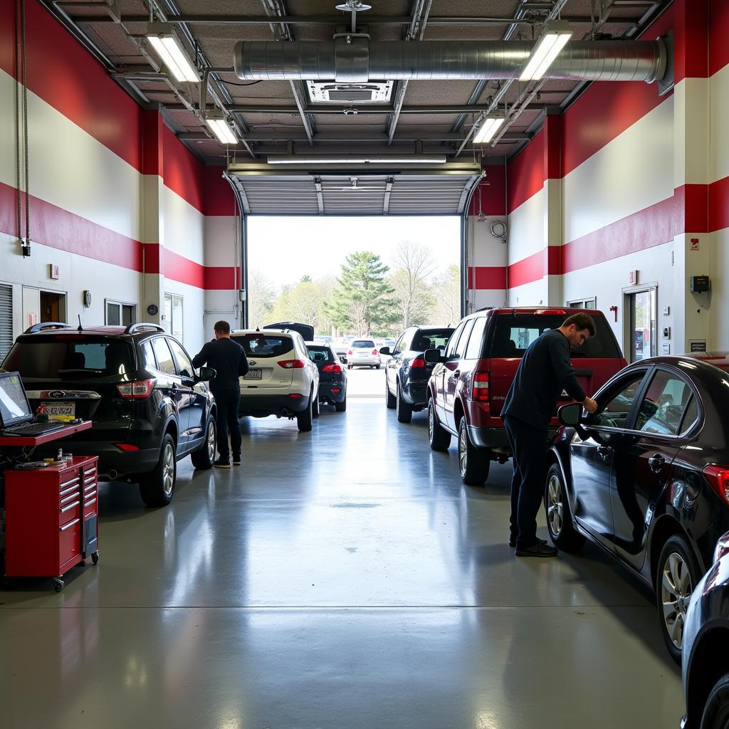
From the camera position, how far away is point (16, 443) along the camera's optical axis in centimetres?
471

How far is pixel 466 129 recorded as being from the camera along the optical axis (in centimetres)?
2155

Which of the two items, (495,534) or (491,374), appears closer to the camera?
(495,534)

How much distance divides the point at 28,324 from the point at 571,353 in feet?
26.7

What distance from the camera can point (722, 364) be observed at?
158 inches

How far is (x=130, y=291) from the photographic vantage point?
17766 mm

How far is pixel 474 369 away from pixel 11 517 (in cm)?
456

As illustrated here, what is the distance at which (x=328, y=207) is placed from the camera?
25766mm

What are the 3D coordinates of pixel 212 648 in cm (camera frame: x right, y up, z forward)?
(-77, -145, 396)

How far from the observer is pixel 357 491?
8.13m

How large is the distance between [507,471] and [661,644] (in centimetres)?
551

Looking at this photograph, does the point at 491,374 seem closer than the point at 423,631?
No

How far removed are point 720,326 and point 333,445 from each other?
5851 millimetres

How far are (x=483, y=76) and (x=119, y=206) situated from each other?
27.5ft

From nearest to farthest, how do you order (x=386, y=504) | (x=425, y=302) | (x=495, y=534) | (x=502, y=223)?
(x=495, y=534) < (x=386, y=504) < (x=502, y=223) < (x=425, y=302)

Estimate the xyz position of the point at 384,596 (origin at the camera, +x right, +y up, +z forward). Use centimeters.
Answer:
(12, -143, 479)

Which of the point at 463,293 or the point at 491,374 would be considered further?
the point at 463,293

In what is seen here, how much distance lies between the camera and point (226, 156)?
2388 cm

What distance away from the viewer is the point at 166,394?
7.41 metres

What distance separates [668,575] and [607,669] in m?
0.55

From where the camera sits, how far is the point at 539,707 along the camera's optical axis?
10.8ft

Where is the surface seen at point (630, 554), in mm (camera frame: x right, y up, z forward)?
(1464, -1048, 4289)

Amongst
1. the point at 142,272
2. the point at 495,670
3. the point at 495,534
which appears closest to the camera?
the point at 495,670
